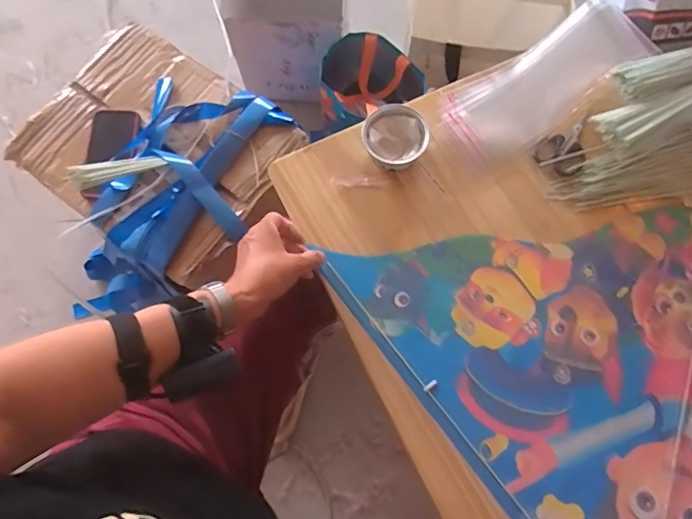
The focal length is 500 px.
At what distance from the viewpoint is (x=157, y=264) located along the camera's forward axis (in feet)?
2.85

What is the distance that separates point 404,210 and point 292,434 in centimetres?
65.2

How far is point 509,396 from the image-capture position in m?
0.58

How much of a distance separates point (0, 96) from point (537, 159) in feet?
4.57

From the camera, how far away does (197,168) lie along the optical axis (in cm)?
89.4

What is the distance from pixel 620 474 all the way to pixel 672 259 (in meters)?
0.27

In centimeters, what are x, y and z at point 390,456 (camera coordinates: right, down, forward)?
(9.7, 42.7, 107.6)

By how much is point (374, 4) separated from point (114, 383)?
52.13 inches

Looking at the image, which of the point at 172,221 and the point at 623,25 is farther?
the point at 172,221

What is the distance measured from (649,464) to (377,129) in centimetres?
50.8

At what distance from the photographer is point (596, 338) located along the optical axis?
0.59 meters

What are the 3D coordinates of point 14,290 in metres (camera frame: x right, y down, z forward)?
(-0.763, 0.072, 1.178)

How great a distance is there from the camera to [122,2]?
56.73 inches

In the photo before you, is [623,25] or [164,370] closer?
[164,370]

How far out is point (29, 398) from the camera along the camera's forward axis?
37.9 cm

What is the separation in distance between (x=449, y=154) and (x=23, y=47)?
1340 mm

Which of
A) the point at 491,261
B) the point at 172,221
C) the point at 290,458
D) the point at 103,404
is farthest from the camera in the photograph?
the point at 290,458

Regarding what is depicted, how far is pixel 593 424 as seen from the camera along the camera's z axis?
1.844ft

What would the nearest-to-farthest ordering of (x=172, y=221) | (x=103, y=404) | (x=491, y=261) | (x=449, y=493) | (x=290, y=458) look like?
(x=103, y=404), (x=449, y=493), (x=491, y=261), (x=172, y=221), (x=290, y=458)

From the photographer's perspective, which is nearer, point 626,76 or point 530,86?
point 626,76

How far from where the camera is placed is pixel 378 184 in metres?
0.65

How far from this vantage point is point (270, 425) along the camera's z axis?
633 mm

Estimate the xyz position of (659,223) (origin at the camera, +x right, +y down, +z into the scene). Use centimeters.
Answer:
(41.1, -4.7, 64.6)
